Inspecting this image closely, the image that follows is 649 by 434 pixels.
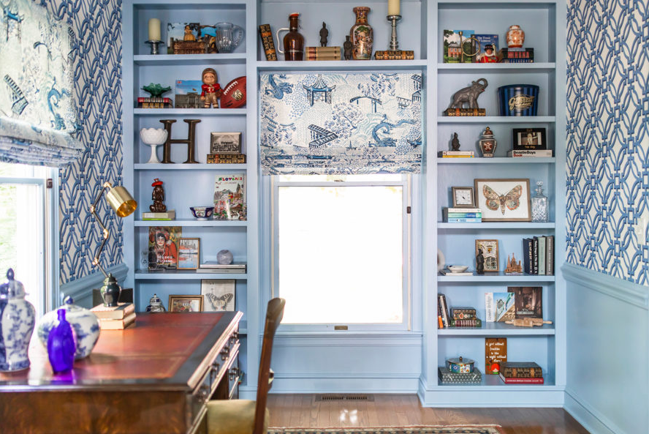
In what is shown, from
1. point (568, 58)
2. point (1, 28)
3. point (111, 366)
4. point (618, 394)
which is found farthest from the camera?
point (568, 58)

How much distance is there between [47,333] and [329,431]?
1.97 m

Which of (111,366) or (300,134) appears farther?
(300,134)

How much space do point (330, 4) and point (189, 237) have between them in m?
1.89

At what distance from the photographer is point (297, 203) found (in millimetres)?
4279

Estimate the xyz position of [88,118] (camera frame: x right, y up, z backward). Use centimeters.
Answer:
(-131, 55, -342)

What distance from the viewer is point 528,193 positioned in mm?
4048

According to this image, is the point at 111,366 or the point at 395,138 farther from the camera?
the point at 395,138

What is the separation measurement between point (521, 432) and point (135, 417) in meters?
2.50

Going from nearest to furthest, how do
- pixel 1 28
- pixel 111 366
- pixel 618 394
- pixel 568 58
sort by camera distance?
1. pixel 111 366
2. pixel 1 28
3. pixel 618 394
4. pixel 568 58

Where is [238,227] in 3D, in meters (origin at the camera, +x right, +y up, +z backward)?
(-0.60, -0.07, -4.22)

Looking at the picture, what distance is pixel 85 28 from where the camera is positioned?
11.0 ft

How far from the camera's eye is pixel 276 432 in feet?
11.4

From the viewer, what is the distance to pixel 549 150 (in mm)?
3891

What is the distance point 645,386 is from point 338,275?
2.07 m

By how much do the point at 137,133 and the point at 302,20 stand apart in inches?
54.0

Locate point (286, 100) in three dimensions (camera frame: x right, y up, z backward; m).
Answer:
(-0.25, 0.79, -4.10)

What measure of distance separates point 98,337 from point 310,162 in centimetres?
228

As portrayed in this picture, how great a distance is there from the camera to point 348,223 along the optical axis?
4282 millimetres

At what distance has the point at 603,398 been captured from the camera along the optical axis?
3351 millimetres

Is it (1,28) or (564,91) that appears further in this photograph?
(564,91)

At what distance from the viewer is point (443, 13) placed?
4.12m

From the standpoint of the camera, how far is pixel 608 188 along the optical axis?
3.26m
